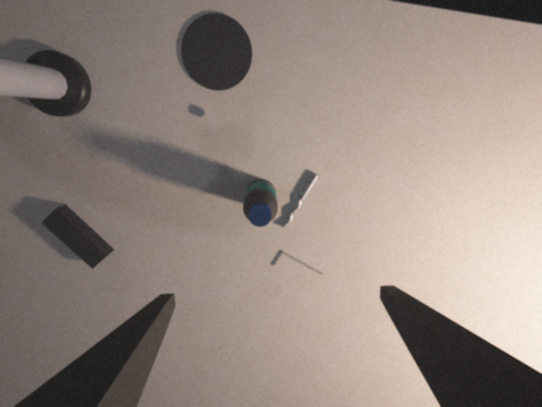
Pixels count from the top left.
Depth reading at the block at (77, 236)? 50.8 centimetres
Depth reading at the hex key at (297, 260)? 55.1 centimetres
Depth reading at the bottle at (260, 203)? 40.9 centimetres
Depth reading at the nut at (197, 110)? 47.9 centimetres
